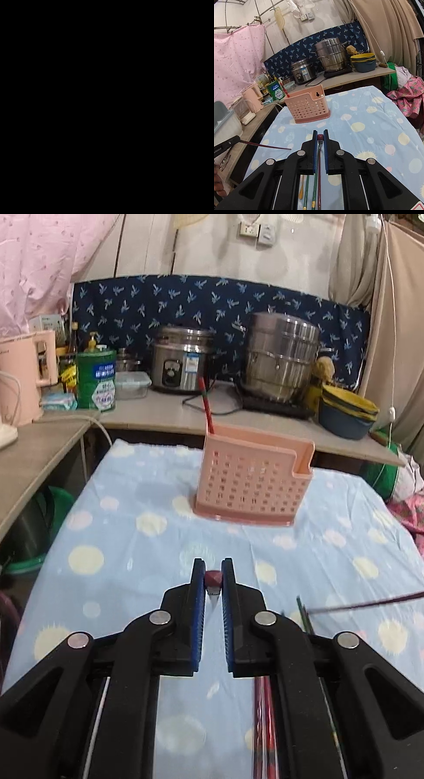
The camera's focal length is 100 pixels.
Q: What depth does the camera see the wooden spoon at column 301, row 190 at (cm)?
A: 20.0 cm
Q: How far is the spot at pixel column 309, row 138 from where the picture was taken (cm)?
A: 37.5 cm
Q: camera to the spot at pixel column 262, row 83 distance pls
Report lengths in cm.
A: 118.6 cm
